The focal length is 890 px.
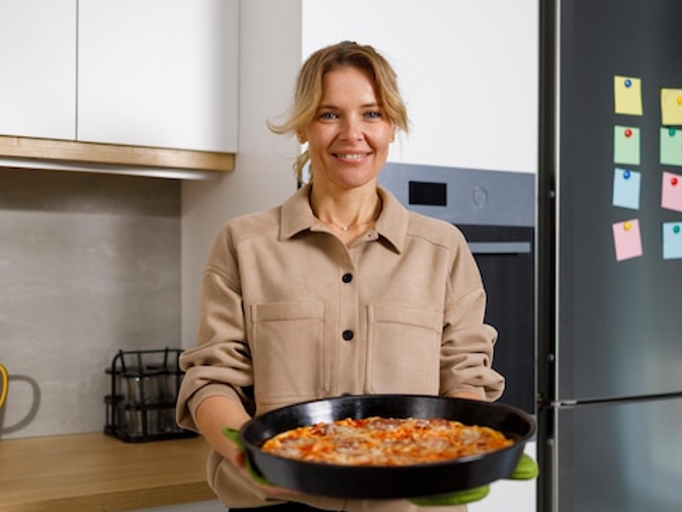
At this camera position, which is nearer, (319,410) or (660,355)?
(319,410)

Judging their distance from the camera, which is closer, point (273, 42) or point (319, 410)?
point (319, 410)

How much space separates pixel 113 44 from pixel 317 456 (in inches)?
50.5

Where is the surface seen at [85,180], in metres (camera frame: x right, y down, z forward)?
(-0.68, -0.20, 2.34)

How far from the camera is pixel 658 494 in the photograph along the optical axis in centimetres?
233

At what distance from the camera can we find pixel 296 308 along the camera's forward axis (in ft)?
4.58

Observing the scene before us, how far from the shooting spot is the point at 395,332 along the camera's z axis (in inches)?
55.4

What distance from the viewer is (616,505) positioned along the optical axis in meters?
2.24

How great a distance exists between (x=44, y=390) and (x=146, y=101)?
0.81 m

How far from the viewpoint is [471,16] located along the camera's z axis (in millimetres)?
2111

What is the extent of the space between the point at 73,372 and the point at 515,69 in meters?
1.36

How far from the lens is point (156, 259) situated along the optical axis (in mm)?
2431

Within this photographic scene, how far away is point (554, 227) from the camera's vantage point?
2.18m

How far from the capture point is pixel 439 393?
4.91ft

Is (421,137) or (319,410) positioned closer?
(319,410)

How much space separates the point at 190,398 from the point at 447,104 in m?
1.00

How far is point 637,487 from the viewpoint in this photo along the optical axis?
2.29 metres

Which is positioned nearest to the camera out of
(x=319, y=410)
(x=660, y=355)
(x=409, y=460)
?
(x=409, y=460)

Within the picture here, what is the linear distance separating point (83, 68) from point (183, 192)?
562 mm

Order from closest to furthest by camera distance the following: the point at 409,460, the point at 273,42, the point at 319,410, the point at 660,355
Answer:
the point at 409,460
the point at 319,410
the point at 273,42
the point at 660,355

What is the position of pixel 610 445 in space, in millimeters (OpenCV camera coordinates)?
(677, 475, 2241)

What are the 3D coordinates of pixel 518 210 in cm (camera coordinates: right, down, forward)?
(42, -11, 215)

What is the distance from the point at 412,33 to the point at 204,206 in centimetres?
72
